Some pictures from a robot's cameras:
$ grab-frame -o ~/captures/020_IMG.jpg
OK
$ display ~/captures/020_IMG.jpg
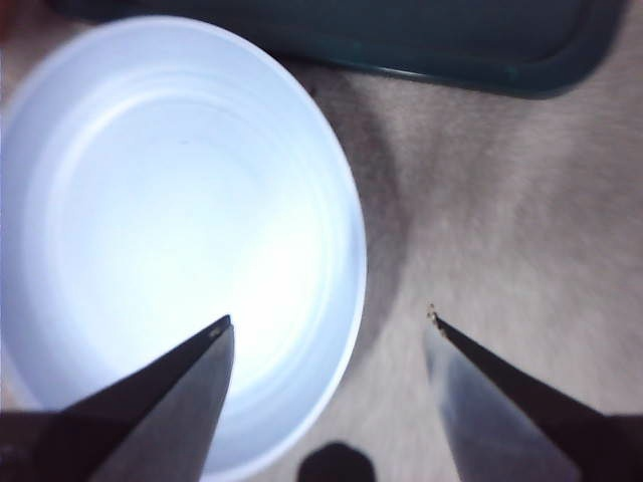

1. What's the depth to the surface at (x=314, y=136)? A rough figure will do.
7 inches
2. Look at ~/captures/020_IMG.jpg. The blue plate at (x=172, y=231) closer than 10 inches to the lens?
yes
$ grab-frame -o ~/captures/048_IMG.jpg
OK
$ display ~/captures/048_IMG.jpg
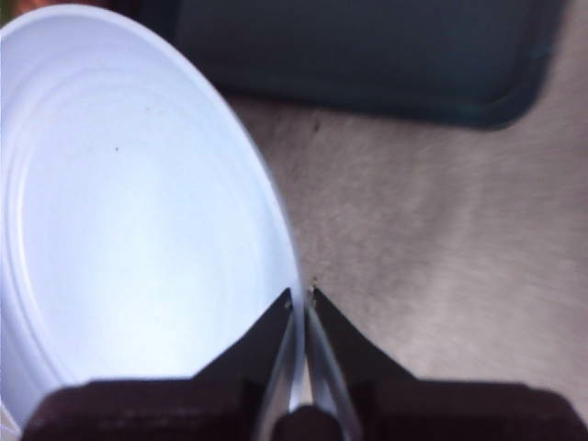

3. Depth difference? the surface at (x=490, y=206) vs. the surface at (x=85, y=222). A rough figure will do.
1 inch
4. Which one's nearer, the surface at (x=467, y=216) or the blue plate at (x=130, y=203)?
the blue plate at (x=130, y=203)
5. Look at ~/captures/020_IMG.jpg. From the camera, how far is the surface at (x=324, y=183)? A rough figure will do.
7 inches
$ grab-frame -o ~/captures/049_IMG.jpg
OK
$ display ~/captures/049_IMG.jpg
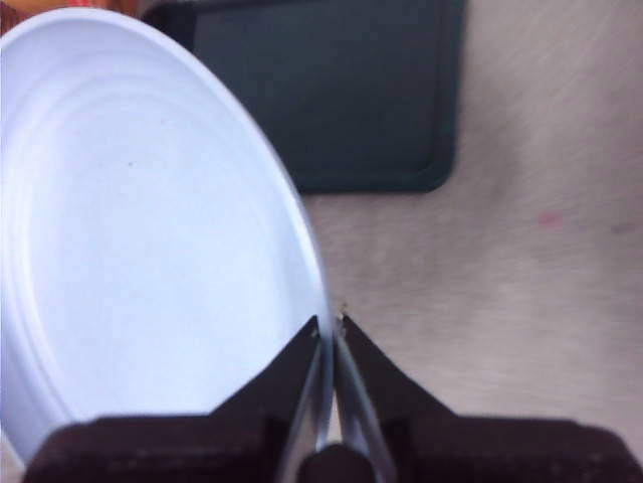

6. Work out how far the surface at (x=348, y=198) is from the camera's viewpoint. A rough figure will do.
12 inches
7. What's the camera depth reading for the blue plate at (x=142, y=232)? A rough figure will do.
7 inches
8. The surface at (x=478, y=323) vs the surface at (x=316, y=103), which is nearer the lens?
the surface at (x=478, y=323)
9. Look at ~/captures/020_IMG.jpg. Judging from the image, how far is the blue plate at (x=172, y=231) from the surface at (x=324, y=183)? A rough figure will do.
3 inches
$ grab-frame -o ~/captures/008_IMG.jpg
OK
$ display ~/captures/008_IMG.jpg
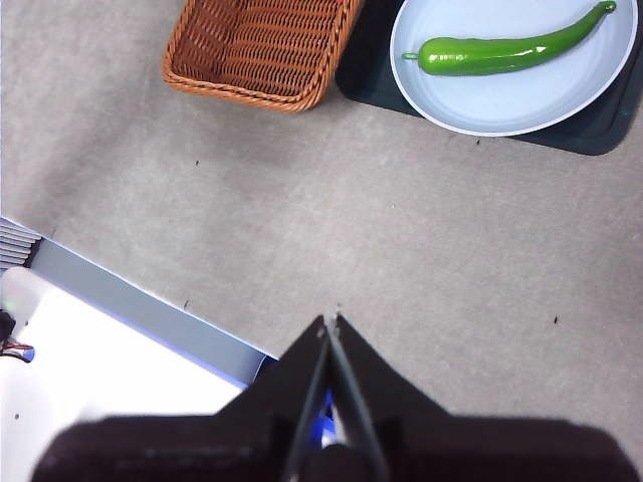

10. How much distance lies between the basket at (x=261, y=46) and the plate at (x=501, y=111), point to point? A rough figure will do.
11 inches
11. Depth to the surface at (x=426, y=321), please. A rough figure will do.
15 inches
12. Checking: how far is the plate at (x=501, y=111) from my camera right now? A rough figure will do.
16 inches
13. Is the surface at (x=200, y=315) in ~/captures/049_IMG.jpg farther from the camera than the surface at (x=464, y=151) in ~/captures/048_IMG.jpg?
no
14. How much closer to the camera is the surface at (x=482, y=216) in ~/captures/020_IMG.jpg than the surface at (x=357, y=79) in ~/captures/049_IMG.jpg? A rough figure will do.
6 inches
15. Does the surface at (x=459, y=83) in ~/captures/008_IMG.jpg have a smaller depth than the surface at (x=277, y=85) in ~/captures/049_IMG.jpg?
no
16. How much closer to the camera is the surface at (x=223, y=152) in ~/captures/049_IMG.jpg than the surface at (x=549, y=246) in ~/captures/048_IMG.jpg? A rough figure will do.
2 inches
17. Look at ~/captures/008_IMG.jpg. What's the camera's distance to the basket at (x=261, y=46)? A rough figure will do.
20 inches
